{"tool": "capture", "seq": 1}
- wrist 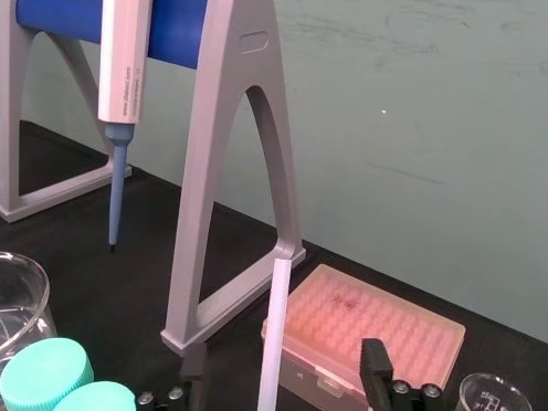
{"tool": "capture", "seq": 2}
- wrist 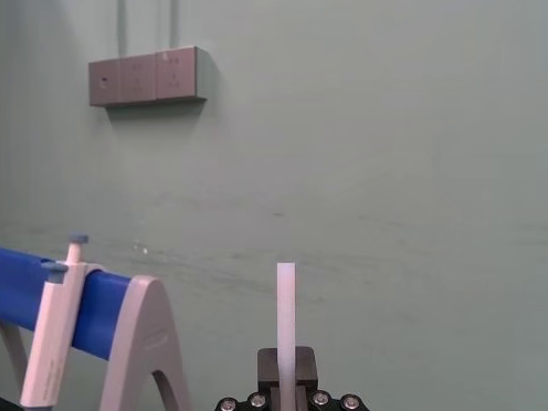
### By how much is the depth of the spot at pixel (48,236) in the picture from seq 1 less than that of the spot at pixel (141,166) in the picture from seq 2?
39.1 centimeters

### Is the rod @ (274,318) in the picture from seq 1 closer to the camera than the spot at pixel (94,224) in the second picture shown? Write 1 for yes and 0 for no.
1

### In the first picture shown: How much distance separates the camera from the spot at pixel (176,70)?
84.0 centimeters

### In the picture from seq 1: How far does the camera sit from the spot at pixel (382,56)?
61.5 centimeters

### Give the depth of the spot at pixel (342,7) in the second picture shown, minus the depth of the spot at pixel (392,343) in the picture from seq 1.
36.7 centimeters

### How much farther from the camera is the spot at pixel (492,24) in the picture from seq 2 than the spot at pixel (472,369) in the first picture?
24.0 centimeters

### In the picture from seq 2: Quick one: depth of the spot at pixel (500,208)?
58.6 centimeters

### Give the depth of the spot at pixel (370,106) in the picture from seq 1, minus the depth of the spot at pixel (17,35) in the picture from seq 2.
-33.6 centimeters

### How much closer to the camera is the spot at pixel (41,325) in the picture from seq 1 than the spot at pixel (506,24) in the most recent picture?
35.7 centimeters

